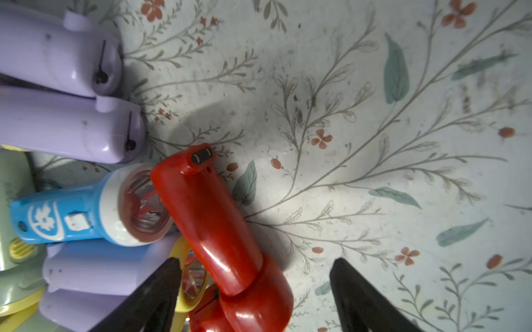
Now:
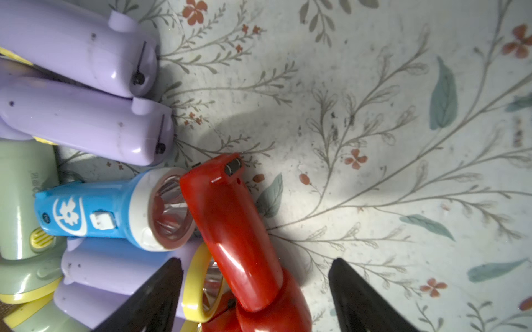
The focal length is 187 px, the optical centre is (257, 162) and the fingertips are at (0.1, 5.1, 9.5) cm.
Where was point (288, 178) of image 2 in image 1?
[260, 164]
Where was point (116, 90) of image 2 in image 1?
[78, 90]
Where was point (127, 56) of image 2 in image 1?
[85, 54]
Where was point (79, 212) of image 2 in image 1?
[54, 216]
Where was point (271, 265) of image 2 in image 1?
[249, 250]
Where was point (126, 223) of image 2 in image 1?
[98, 220]
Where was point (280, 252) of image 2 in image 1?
[261, 238]
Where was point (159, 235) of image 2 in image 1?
[134, 229]
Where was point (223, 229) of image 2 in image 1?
[198, 218]
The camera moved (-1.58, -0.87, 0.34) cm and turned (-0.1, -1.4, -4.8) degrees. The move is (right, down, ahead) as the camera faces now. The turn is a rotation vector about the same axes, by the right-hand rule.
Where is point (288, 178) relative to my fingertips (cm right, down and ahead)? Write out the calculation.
Match in image 1: (260, 164)
Lens distortion: small
With the camera's turn undone = (260, 164) rotated by (0.1, 1.4, 4.8) degrees = (264, 164)
Disparity in x = 264 - 288 = -24 px
Pixels from centre = 264 - 257 = 7 px
Depth = (focal length × move right - pixels from centre × move ahead) / disparity = (187 × (-1.58) - 7 × 0.34) / (-24) = (-295.46 - 2.38) / (-24) = -297.84 / (-24) = 12.4 cm
Right of the camera = (x - centre x) × depth / focal length = (288 - 257) × 12.4 / 187 = 2.1 cm
Down from the camera = (y - centre y) × depth / focal length = (178 - 162) × 12.4 / 187 = 1.1 cm
From the fingertips = (right, down, depth) - fingertips = (2.1, 1.1, 12.4) - (0.1, 5.1, 9.5) = (2.0, -4.0, 2.9) cm
Between the fingers? no
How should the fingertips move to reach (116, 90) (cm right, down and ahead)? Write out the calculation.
Match in image 1: (78, 90)
Lens distortion: small
With the camera's turn undone = (78, 90) rotated by (0.1, 1.4, 4.8) degrees = (93, 77)
Disparity in x = 93 - 116 = -23 px
Pixels from centre = 93 - 257 = -164 px
Depth = (focal length × move right - pixels from centre × move ahead) / disparity = (187 × (-1.58) - (-164) × 0.34) / (-23) = (-295.46 - (-55.76)) / (-23) = -239.7 / (-23) = 10.4 cm
Right of the camera ≈ -7.9 cm
Down from the camera ≈ -3.8 cm
From the fingertips = (right, down, depth) - fingertips = (-7.9, -3.8, 10.4) - (0.1, 5.1, 9.5) = (-8.0, -8.9, 0.9) cm
Between the fingers? no
